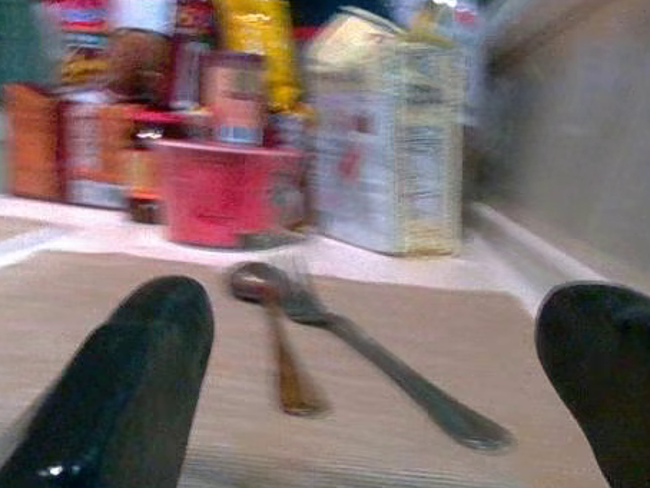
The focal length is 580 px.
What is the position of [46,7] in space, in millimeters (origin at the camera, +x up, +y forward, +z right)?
(242, 604, -286)

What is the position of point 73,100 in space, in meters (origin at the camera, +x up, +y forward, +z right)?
(0.149, 0.611, -0.261)

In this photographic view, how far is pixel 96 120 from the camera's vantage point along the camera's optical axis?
60.5 centimetres

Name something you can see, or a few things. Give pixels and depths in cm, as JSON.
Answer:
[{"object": "cutlery", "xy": [285, 359], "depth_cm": 25.1}]

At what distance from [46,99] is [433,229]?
0.42 meters

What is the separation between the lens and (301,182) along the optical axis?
60.3cm

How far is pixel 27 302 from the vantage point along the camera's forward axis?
299mm

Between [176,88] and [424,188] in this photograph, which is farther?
[176,88]

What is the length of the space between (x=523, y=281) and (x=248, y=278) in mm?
202

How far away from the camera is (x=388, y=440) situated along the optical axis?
19.3cm

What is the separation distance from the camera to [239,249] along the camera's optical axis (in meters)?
0.47

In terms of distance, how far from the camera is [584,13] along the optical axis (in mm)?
389

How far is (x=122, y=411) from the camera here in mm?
64

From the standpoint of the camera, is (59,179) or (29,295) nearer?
(29,295)

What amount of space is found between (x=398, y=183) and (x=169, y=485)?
0.43 metres

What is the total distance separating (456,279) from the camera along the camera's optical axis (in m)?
0.43

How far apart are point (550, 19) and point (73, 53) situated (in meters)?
0.46

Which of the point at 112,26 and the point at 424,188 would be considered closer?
the point at 424,188
